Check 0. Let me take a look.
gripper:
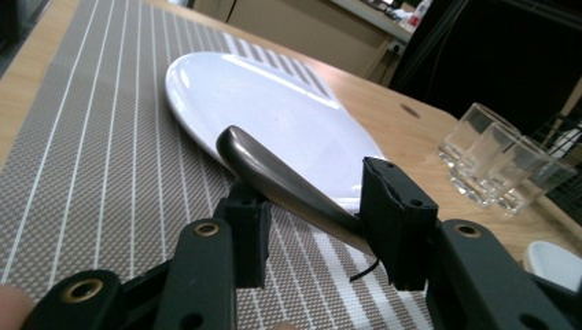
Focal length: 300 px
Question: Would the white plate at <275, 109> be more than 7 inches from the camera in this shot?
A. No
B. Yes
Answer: B.

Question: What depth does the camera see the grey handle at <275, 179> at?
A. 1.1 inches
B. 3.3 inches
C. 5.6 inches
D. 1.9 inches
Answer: B.

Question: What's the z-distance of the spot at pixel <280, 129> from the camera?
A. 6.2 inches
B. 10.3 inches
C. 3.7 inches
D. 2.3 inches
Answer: B.

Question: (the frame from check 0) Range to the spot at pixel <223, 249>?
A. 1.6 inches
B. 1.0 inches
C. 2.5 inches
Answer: C.

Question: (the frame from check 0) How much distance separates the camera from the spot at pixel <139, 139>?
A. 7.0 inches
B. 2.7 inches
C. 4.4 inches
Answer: A.

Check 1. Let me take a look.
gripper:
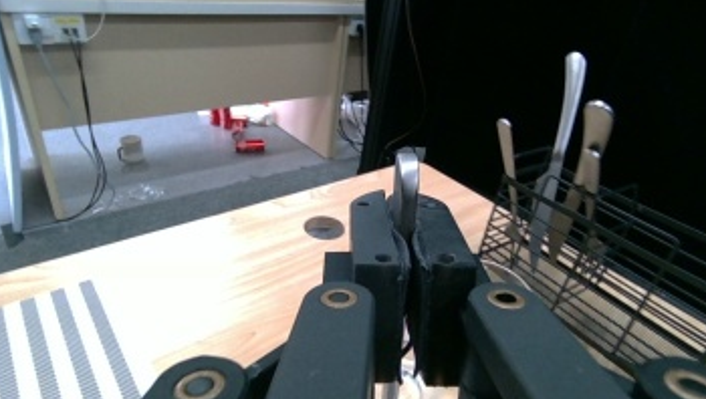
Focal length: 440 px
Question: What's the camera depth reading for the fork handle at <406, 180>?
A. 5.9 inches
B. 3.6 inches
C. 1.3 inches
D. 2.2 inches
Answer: B.

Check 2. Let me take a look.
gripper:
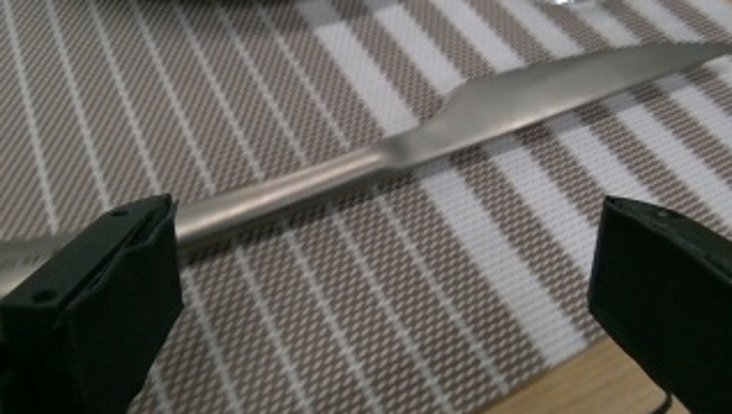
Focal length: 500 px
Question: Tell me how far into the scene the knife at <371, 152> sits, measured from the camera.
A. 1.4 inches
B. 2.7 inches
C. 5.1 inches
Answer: C.

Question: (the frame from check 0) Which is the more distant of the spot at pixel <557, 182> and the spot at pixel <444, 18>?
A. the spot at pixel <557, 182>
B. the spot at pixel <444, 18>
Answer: B.

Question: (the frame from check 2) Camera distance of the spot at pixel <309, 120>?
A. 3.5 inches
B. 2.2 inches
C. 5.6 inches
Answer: C.

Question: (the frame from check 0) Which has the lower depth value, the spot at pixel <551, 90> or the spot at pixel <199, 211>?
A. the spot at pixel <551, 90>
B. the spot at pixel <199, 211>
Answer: B.

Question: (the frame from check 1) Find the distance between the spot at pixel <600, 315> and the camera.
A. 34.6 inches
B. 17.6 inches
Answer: B.

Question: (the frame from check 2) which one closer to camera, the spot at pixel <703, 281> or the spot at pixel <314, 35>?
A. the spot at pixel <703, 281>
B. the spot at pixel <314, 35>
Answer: A.

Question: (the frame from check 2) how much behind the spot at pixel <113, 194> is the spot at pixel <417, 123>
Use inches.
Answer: 0.8 inches

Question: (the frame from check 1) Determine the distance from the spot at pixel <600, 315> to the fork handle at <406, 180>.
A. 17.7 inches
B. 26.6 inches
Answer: A.

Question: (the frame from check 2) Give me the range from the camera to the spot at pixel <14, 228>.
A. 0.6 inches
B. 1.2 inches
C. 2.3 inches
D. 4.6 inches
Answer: D.

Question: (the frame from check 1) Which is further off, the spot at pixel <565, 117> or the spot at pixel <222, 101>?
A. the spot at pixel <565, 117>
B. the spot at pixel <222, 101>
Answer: B.

